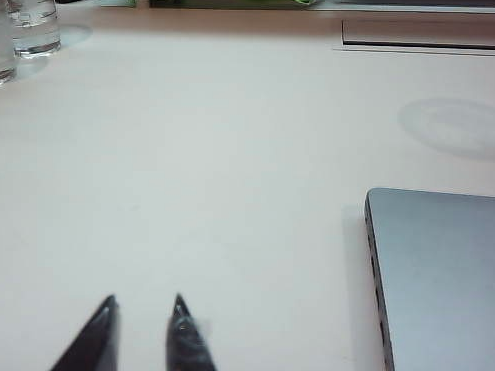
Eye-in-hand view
For alignment with the slim silver-grey laptop near 442,276, the direction of travel is right.
Measured along the approach axis, the fingertips are short of the slim silver-grey laptop near 442,276 by 109 mm.
